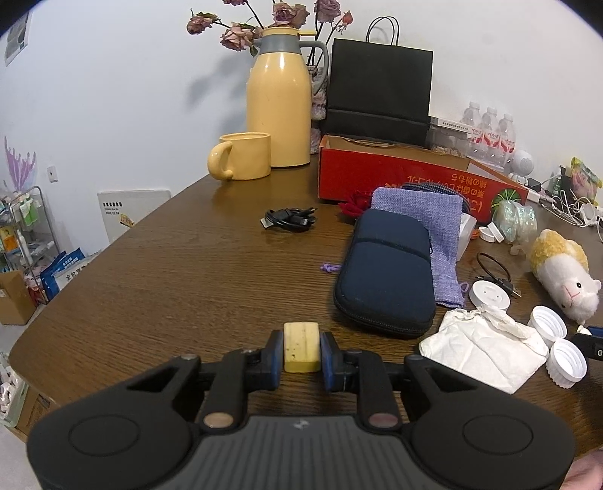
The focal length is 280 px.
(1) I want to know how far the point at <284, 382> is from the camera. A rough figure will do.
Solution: ~15 centimetres.
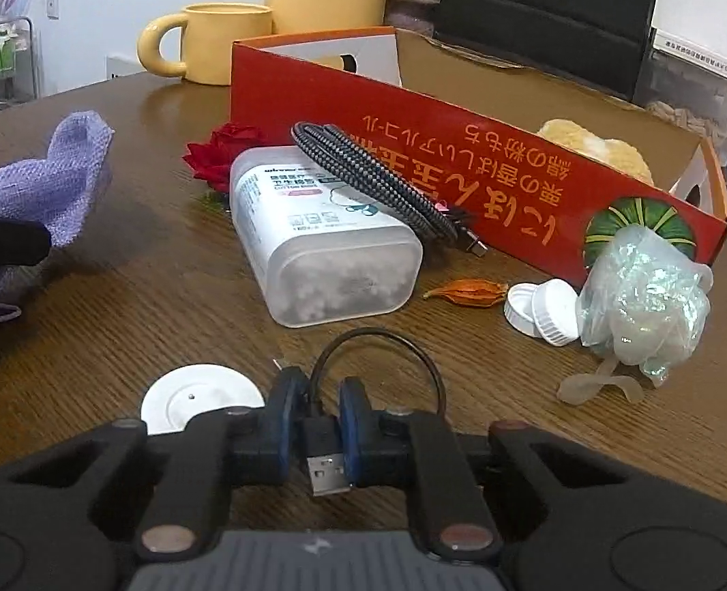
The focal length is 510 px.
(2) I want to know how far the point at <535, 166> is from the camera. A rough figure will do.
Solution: ~24 centimetres.
